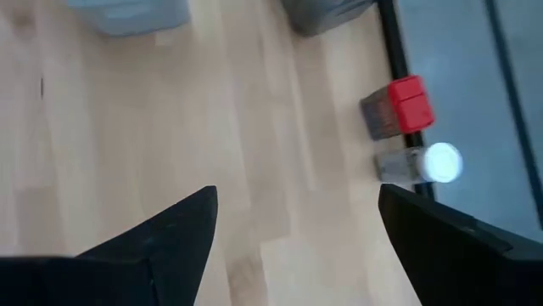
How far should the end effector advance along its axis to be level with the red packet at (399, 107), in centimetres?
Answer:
Around 23.6 cm to go.
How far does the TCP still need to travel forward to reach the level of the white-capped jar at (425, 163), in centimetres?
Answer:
18.5 cm or so.
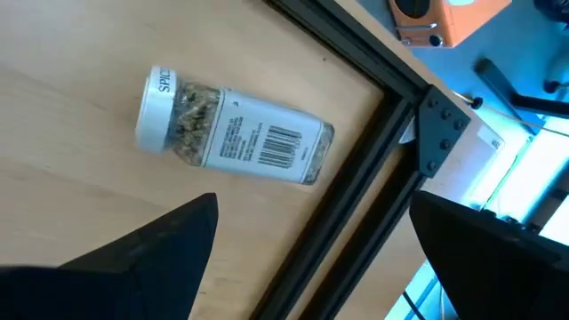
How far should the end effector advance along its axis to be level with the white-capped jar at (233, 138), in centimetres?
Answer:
Around 5.1 cm to go.
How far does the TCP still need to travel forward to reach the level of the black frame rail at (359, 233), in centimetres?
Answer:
13.1 cm or so.
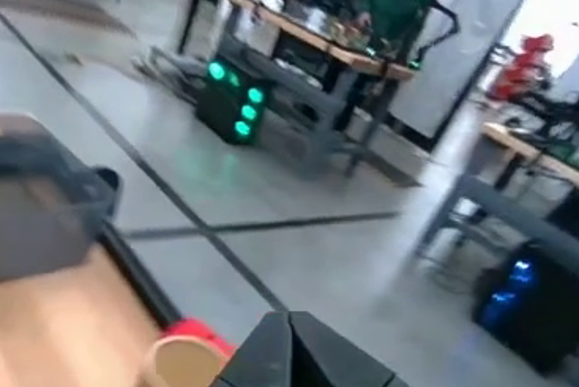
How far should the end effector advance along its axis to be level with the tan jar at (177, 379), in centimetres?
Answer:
Around 18.2 cm to go.
